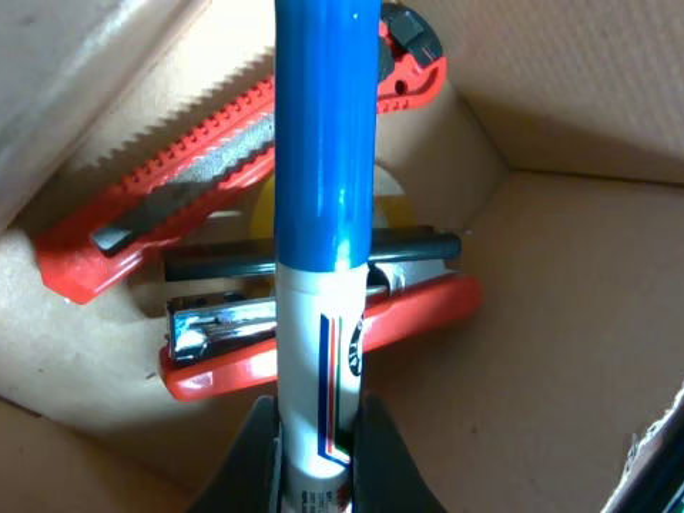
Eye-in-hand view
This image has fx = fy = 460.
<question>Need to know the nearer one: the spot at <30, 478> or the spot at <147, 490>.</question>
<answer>Comparing the spot at <30, 478> and the spot at <147, 490>, the smaller distance from the camera belongs to the spot at <30, 478>.</answer>
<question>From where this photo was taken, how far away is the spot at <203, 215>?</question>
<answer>As far as I can tell, the spot at <203, 215> is 14.0 cm from the camera.</answer>
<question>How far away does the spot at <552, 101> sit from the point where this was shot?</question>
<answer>Relative to the camera, the spot at <552, 101> sits at a depth of 15.5 cm.</answer>
